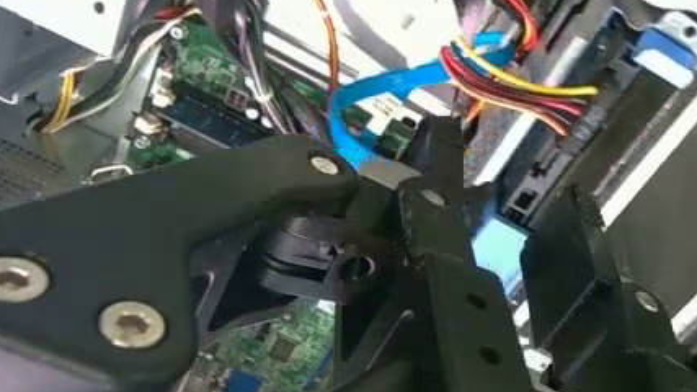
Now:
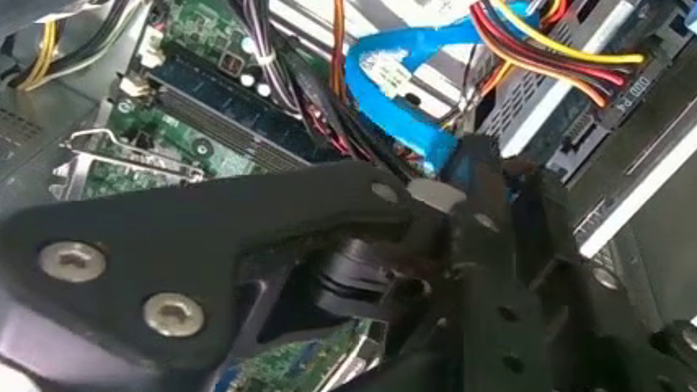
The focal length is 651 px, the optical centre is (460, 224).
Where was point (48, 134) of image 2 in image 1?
[70, 173]
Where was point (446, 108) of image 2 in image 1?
hidden
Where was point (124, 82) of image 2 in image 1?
[138, 121]
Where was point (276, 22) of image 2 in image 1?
[278, 57]
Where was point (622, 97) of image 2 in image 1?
[579, 126]
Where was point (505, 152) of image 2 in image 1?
[480, 178]
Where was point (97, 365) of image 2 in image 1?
moved
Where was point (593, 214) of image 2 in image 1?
hidden
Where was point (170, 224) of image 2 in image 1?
on the gripper
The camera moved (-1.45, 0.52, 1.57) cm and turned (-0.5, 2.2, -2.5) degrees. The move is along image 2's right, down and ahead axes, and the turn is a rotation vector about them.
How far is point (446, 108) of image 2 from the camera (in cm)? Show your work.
Match in image 1: hidden, so can't triangulate
Estimated depth ≈ 34.0 cm
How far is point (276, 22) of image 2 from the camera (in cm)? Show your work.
Match in image 1: (278, 57)
Lens distortion: small
Corrected for the turn = (278, 57) rotated by (0.5, -2.2, 2.5) degrees = (258, 41)
Parallax in y = 41 - 22 = 19 px
Pixels from centre = 41 - 224 = -183 px
Depth = (focal length · move down - pixels from centre · move ahead) / parallax = (651 · 0.52 - (-183) · 1.57) / 19 = (338.52 - (-287.31)) / 19 = 625.83 / 19 = 32.9 cm
